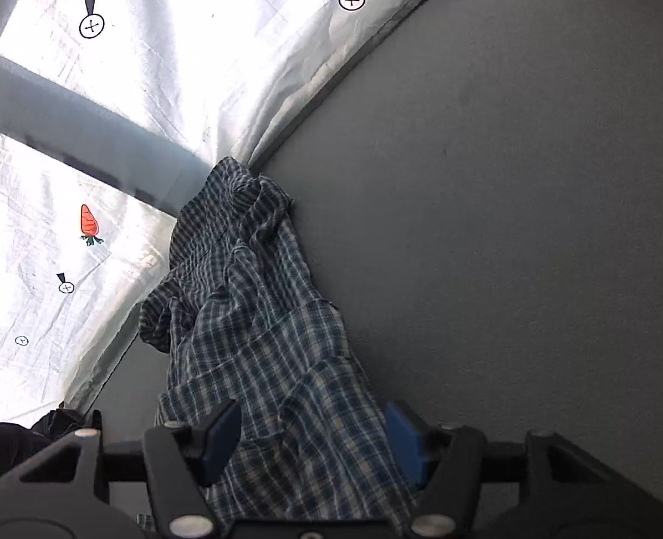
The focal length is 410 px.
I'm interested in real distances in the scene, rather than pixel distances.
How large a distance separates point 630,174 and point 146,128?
46.0 cm

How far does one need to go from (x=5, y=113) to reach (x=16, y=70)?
5.6 centimetres

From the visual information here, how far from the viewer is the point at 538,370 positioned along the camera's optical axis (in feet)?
0.554

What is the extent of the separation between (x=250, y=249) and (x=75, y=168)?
272mm

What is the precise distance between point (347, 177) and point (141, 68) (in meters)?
0.261

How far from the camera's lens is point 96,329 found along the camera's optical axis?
635 millimetres

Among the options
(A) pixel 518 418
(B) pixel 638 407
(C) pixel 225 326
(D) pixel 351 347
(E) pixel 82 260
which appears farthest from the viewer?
(E) pixel 82 260

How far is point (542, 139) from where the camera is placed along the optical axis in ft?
0.710

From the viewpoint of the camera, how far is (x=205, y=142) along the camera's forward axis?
18.16 inches

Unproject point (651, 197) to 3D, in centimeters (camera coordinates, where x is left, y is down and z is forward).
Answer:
(-15.6, -3.9, 15.5)

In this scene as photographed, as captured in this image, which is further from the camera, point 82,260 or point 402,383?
point 82,260

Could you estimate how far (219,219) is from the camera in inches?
17.67

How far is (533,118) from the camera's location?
0.227 m

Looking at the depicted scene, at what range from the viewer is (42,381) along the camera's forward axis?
0.691 metres

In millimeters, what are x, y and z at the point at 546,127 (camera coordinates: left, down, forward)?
(-131, -89, 217)

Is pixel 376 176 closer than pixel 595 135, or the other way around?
pixel 595 135

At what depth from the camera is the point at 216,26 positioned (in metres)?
0.378

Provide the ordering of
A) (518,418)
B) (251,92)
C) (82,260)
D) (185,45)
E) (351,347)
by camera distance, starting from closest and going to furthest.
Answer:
1. (518,418)
2. (351,347)
3. (185,45)
4. (251,92)
5. (82,260)

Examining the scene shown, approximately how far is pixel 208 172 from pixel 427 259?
33.8 cm

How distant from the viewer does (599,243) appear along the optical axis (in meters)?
0.169

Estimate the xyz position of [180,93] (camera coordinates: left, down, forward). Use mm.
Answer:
(166, -200, 410)

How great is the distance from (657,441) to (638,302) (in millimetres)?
61

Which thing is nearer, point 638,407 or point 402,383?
point 638,407
